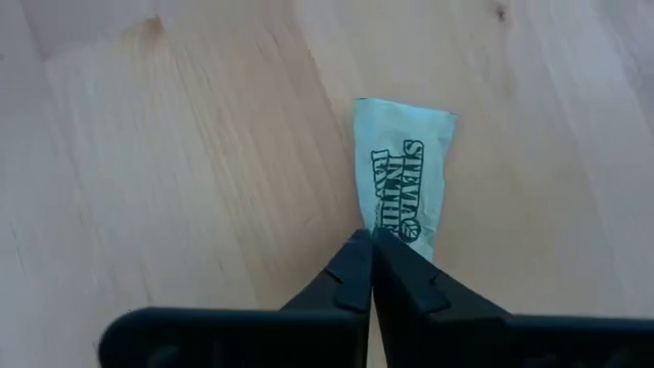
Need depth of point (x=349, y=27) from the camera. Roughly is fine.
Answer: 4 in.
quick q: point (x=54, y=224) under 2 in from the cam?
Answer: No.
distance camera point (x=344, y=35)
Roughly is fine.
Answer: 4 in.
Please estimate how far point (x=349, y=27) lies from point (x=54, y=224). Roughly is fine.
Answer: 5 in.
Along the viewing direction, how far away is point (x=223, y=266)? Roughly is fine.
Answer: 4 in.
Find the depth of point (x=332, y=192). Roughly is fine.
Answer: 4 in.
